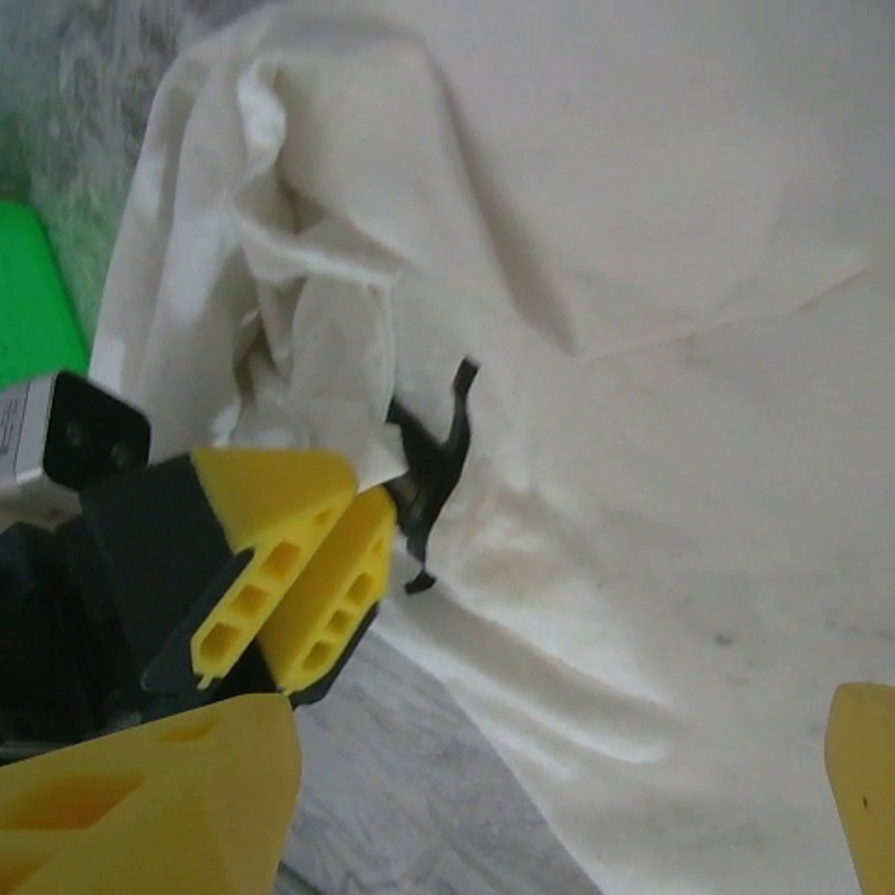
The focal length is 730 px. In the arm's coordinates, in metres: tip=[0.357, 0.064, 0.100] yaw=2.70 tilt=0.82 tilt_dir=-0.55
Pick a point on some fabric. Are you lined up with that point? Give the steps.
Fabric: at (785, 269)
Where the gripper would land if lowered vertically: (866, 512)
Gap right in the image ≈ -0.021 m
Gap up in the image ≈ 0.047 m
Image right, in the arm's axes = (cos(yaw), sin(yaw)) = (cos(2.70), sin(2.70)) = (-0.904, 0.427)
Image up, in the arm's axes = (-sin(yaw), cos(yaw)) = (-0.427, -0.904)
Move = gap right × image right + gap up × image up = -0.021 × (-0.904, 0.427) + 0.047 × (-0.427, -0.904) = (-0.001, -0.051) m
Target = tip + move = (0.357, 0.064) + (-0.001, -0.051) = (0.356, 0.013) m
Length of the move = √((-0.001)² + (-0.051)²) = 0.051 m
Lined up (within 0.02 m)? 0.051 ≥ 0.02, so no
